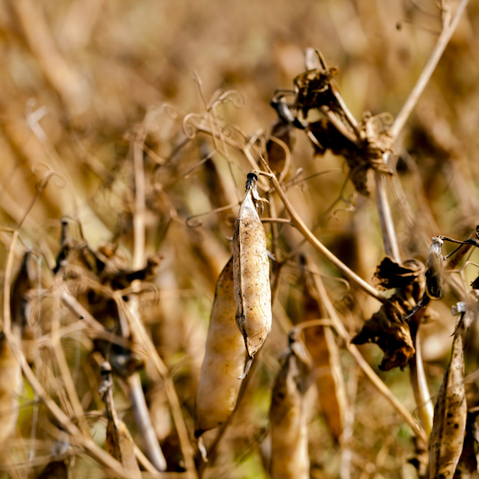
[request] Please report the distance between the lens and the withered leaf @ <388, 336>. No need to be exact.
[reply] 258 millimeters
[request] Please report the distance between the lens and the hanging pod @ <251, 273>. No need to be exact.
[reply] 231 millimeters
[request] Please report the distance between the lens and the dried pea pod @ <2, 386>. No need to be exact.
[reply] 313 millimeters
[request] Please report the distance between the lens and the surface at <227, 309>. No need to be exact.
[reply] 259 millimeters
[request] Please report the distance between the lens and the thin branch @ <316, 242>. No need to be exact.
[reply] 250 millimeters
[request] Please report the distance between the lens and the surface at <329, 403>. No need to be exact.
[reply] 324 millimeters
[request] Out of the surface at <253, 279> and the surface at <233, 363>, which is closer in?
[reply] the surface at <253, 279>
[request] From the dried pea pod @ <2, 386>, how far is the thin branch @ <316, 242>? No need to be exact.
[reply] 128 millimeters
